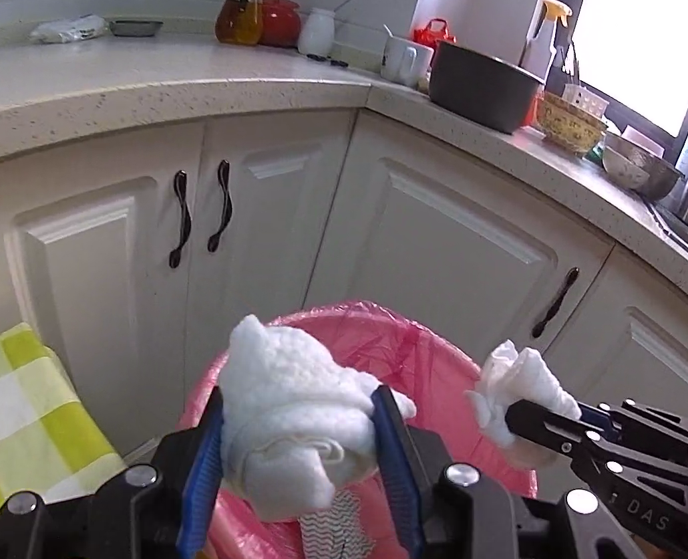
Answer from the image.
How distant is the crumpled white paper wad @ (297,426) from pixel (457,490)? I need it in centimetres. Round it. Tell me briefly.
About 4 cm apart.
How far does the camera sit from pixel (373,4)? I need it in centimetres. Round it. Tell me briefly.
Somewhere near 74 cm.
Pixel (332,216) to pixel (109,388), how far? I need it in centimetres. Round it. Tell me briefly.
approx 48 cm
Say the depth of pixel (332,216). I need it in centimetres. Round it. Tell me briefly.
74 cm from the camera.
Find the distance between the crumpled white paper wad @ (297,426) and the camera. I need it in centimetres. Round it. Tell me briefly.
10 cm, roughly.
